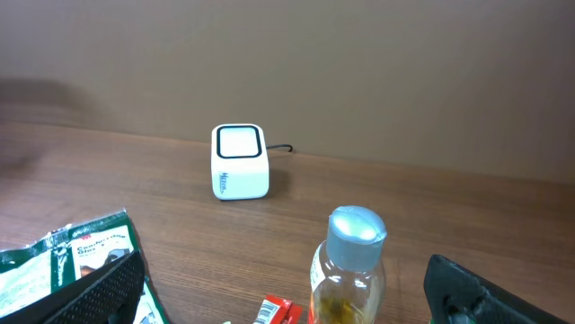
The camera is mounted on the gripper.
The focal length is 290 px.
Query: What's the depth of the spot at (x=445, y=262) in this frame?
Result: Approximately 8.5 cm.
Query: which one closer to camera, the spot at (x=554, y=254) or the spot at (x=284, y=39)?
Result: The spot at (x=554, y=254).
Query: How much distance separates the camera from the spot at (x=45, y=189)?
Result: Approximately 47.4 cm.
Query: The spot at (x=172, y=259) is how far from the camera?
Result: Approximately 34.7 cm.
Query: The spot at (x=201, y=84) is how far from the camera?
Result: Approximately 62.2 cm.
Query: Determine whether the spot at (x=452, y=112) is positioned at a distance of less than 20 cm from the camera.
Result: No.
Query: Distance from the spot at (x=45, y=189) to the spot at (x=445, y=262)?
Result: Approximately 58.8 cm.
